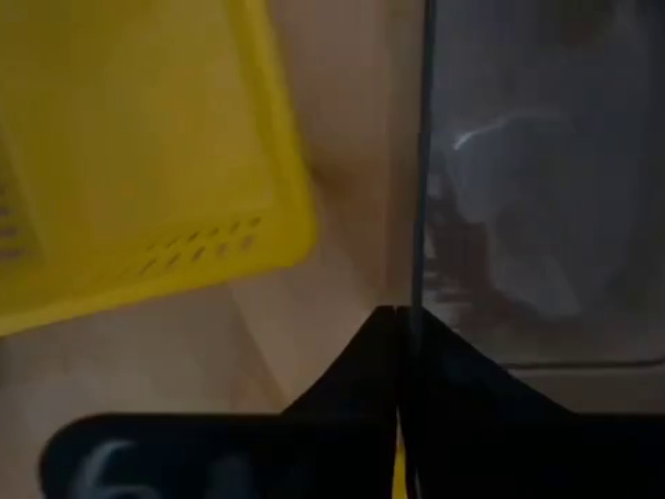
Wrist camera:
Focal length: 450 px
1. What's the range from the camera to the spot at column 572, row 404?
18.5 centimeters.
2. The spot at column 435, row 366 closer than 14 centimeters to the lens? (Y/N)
Y.
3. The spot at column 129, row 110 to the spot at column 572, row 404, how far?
21.3 centimeters.
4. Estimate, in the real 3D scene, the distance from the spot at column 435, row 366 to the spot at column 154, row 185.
13.5 centimeters.
